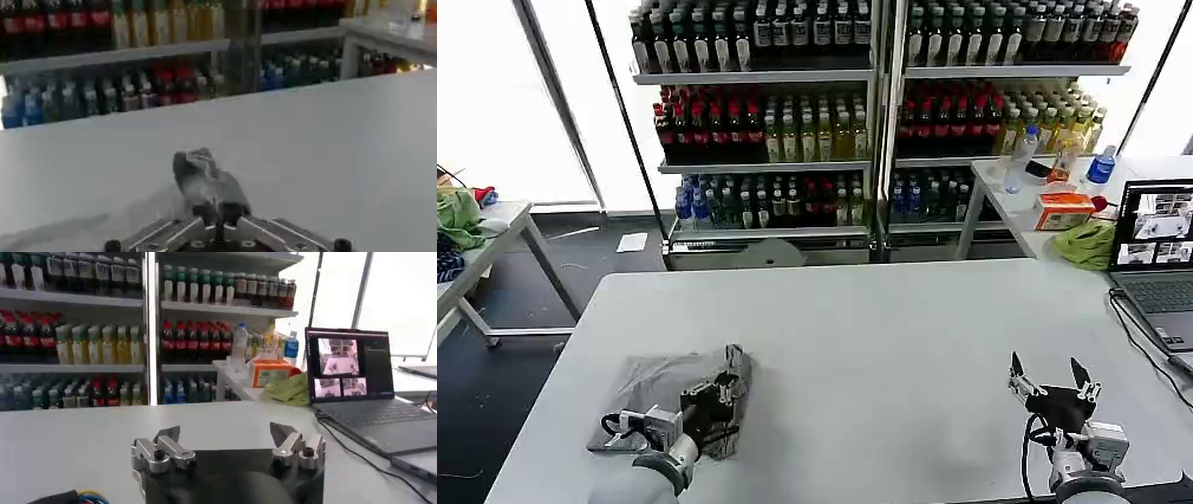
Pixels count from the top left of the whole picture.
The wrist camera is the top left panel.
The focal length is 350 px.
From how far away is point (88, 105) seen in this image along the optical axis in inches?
50.33

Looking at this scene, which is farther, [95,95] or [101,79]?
[101,79]

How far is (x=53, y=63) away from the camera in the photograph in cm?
116.3

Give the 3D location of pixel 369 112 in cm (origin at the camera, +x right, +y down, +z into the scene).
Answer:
(23.1, -2.1, 55.0)

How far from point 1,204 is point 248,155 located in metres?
0.283

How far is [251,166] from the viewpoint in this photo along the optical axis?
0.413m

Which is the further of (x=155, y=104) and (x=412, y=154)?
(x=155, y=104)

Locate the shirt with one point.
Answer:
[205,178]

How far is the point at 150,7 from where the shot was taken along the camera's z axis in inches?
49.29

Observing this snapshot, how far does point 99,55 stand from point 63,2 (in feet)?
0.683

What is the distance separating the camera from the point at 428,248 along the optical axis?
0.986ft

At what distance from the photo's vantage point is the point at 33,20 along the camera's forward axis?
3.641ft

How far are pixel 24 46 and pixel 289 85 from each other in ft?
3.440

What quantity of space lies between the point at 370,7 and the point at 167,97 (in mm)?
934

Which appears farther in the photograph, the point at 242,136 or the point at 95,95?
the point at 95,95

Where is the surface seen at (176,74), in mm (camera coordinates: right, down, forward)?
(-171, -207, 1387)

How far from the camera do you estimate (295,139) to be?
471mm

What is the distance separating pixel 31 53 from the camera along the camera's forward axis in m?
1.160
